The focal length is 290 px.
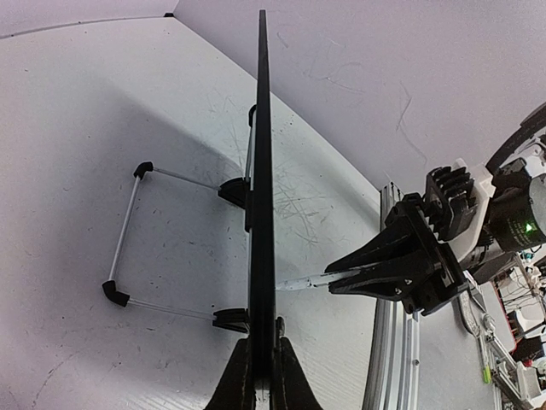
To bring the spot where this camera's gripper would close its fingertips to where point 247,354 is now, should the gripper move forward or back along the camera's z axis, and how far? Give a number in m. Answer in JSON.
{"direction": "back", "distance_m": 0.017}

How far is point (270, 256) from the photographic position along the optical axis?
8.1 centimetres

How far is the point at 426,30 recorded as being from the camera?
1.641 ft

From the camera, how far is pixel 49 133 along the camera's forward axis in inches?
9.89

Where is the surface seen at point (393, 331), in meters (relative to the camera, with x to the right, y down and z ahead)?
(0.193, 0.199, 0.380)

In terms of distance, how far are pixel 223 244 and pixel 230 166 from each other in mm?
129

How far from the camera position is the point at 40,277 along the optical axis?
178 mm

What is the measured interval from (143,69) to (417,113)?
58.9 cm

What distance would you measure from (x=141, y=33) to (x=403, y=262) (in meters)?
0.600

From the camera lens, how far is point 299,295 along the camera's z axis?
0.334m

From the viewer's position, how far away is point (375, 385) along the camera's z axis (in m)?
0.302

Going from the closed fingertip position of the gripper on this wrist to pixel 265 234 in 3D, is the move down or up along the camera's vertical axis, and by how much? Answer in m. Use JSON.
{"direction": "up", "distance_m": 0.042}

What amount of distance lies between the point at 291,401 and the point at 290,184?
1.366 ft

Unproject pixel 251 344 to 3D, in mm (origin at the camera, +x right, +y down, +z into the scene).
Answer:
(-4, 42, 77)

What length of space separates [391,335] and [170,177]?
1.235 feet

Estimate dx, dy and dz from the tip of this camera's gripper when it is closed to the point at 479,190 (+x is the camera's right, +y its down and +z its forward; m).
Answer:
(0.130, -0.058, 0.051)

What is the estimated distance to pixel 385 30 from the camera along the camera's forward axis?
1.760ft

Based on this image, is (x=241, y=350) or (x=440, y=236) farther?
(x=440, y=236)

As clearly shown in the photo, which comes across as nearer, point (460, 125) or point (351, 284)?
point (351, 284)

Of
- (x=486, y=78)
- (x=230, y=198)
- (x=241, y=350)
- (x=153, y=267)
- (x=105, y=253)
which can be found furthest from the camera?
(x=486, y=78)

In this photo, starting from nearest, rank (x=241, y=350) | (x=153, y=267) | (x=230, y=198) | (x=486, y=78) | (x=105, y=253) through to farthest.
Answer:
(x=241, y=350) → (x=105, y=253) → (x=153, y=267) → (x=230, y=198) → (x=486, y=78)

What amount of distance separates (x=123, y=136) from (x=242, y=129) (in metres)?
0.215

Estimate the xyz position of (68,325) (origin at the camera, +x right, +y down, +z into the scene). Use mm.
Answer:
(-150, 96, 172)

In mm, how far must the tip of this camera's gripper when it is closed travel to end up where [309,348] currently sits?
234

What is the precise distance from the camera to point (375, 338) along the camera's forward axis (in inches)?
14.30

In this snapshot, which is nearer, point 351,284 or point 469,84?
point 351,284

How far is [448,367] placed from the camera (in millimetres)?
428
